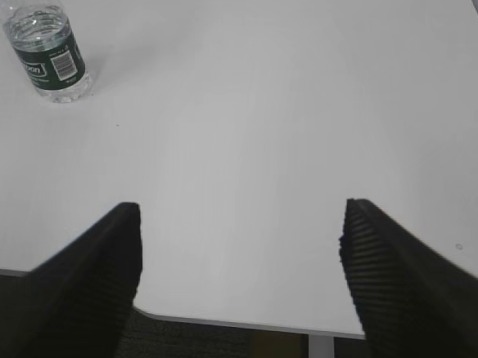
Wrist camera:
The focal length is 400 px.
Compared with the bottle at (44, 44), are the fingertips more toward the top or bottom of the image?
Bottom
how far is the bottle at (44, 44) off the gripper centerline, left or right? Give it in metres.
Left by 0.181 m
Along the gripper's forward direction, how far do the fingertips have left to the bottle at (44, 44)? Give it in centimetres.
28.8 cm
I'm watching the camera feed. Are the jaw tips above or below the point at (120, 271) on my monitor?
Above
